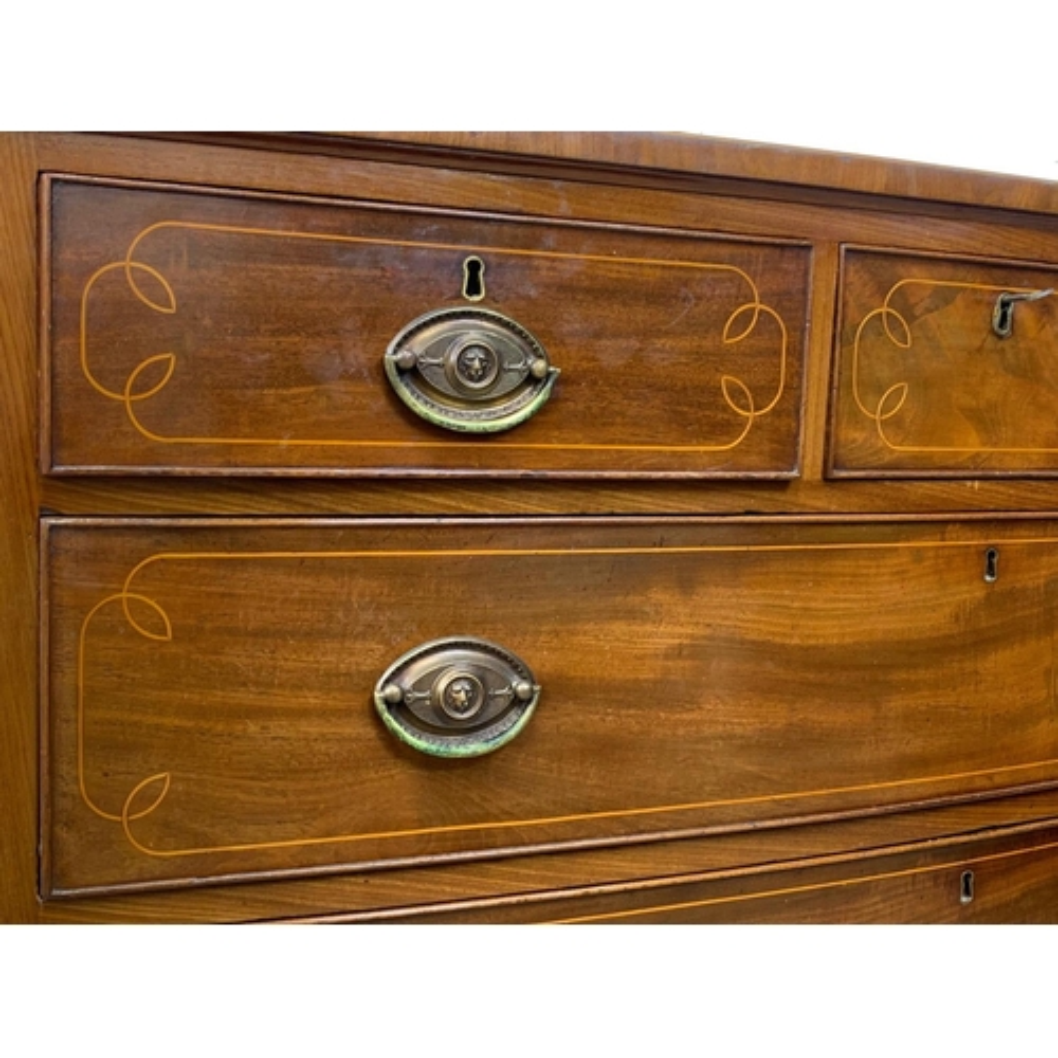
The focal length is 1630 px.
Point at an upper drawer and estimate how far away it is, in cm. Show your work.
Position in the image: (392, 388)
Endpoints: (49, 324), (798, 362)
Span in pixels = sqrt((798 - 49)**2 + (362 - 324)**2) = 750 px
True span ~ 39.8 cm
Distance = focal length * true span / span in pixels = 1630 * 39.8 / 750 = 86.5 cm
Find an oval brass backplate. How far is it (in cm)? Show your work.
Position in the image: (470, 371)
Endpoints: (386, 356), (553, 384)
Span in pixels = sqrt((553 - 386)**2 + (384 - 356)**2) = 169 px
True span ~ 9.1 cm
Distance = focal length * true span / span in pixels = 1630 * 9.1 / 169 = 87.8 cm
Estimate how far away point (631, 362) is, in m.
0.90
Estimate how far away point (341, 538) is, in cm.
87.6
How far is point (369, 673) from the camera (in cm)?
88.8
